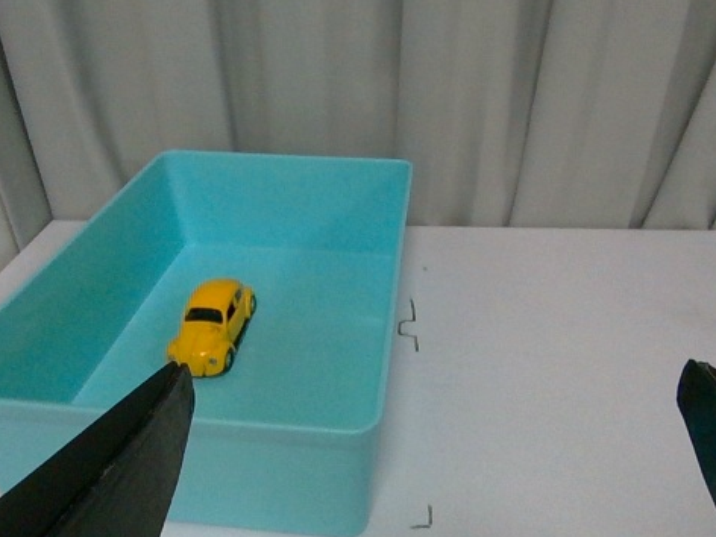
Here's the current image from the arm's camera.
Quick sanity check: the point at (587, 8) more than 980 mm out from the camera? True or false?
False
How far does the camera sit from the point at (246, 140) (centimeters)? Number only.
55.0
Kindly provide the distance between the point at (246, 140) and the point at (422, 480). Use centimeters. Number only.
33.2
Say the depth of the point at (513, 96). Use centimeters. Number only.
50.7
